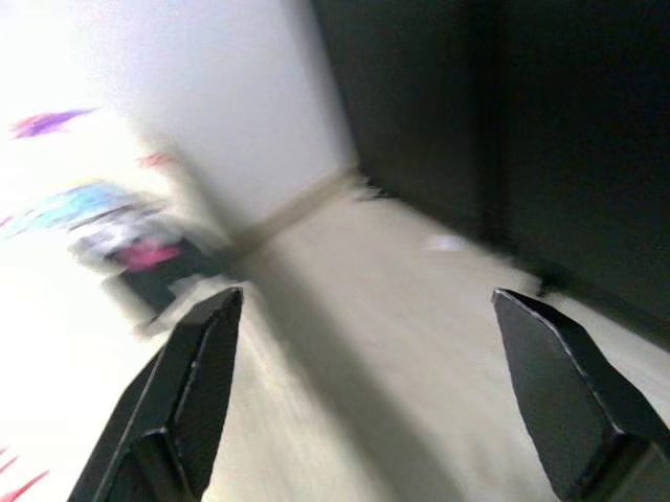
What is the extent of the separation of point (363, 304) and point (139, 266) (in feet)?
1.979

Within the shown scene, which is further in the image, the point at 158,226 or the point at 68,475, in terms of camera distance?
the point at 158,226

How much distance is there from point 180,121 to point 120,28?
191mm

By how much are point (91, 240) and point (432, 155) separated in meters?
0.625

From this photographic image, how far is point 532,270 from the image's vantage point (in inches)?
34.08

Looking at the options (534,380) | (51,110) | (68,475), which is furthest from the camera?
(51,110)

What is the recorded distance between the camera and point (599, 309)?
0.790 m

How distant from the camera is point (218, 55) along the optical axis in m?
0.875

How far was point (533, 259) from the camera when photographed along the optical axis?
0.797m

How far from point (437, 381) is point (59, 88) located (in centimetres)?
88.4

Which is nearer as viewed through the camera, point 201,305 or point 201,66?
point 201,305

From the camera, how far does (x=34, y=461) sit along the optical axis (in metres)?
0.229

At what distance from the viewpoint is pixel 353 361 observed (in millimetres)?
852

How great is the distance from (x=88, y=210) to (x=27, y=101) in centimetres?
46.3

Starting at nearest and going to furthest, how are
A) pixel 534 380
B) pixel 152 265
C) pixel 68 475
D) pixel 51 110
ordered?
1. pixel 534 380
2. pixel 68 475
3. pixel 152 265
4. pixel 51 110

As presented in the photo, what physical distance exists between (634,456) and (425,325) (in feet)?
2.689

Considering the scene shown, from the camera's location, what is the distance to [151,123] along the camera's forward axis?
87.4 centimetres

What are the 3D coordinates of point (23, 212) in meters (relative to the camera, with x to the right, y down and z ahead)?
(-0.343, -0.036, 0.479)

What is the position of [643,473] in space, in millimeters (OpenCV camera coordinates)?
(47, 34, 64)

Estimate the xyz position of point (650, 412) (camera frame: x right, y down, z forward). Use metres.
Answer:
(0.051, 0.026, 0.067)

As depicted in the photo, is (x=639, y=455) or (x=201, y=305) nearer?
(x=639, y=455)

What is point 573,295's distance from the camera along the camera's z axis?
2.641ft

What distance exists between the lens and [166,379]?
7.3 centimetres
